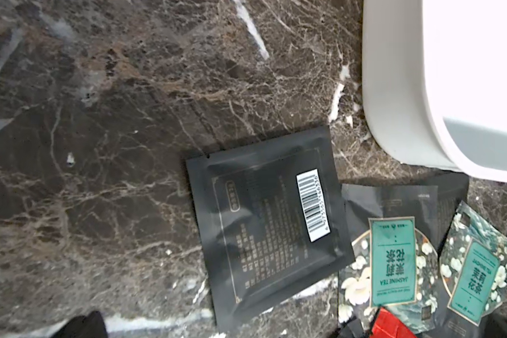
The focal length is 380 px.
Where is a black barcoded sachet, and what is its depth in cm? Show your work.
Position in the image: (270, 225)
Endpoints: (253, 144), (288, 298)
Size in the image = √((288 - 253)² + (298 - 144)²) = 158 px
Real size ≈ 7.9 cm
Depth = focal length × real size / size in the image = 380 × 7.9 / 158 = 19.0 cm
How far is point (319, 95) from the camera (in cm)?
23.4
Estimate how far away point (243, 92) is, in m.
0.20
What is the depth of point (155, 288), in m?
0.17
